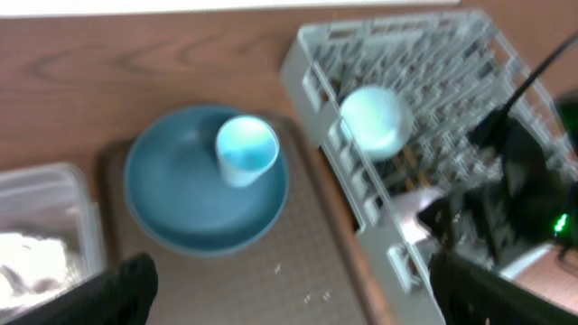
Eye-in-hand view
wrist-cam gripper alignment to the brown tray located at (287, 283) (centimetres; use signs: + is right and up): 0, -25
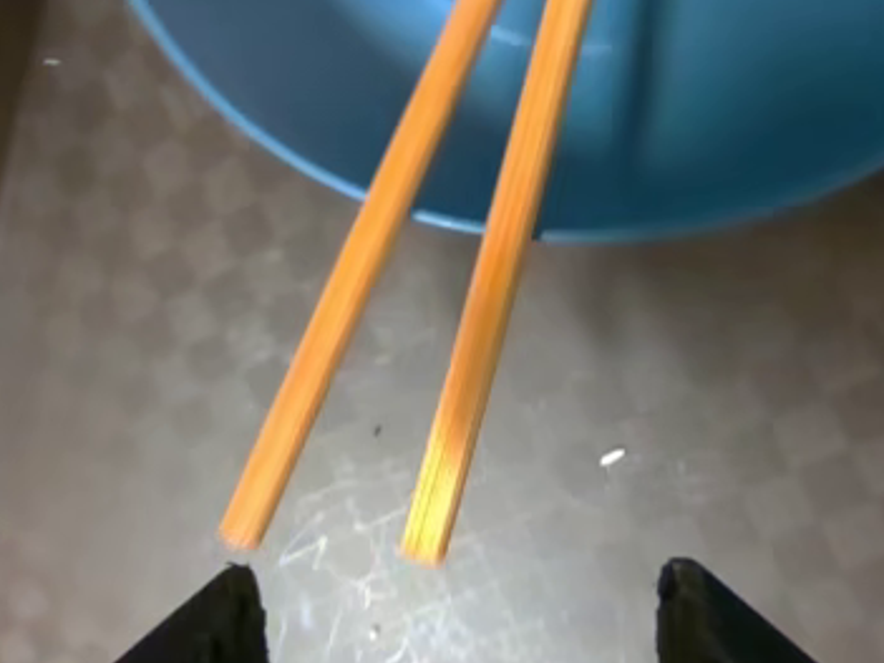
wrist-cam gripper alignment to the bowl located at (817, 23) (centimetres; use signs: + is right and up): 7, 6
